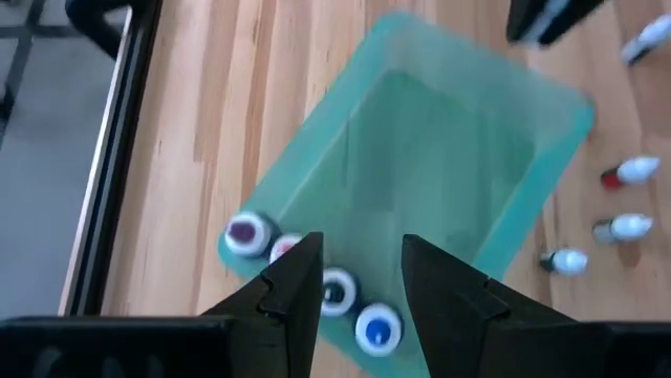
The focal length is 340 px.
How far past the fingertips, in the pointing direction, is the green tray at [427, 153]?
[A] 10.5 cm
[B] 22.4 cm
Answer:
B
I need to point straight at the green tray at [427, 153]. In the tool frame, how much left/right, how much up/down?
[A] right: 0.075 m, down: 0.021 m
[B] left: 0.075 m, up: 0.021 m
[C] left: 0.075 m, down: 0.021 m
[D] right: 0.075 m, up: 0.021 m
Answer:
A
